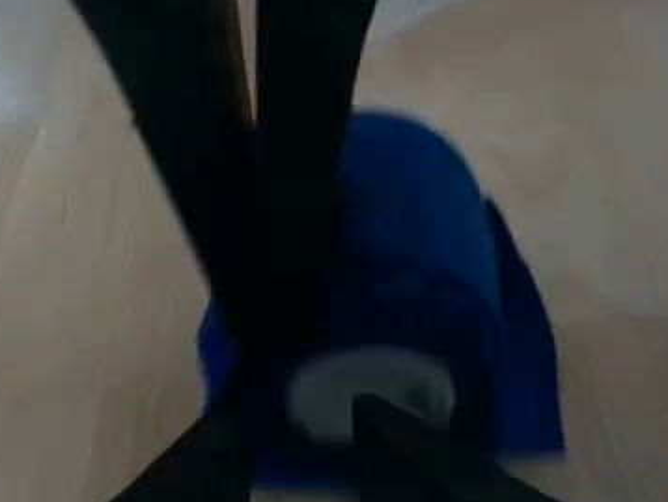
Should the arm shift up or down, in the image from its camera, to be aimed at the roll located at column 428, row 267? Tell me briefly.
That's a move up.

From the wrist camera, does the roll located at column 428, row 267 show up left or right of the gripper? Tell me briefly.
Right, that's it.

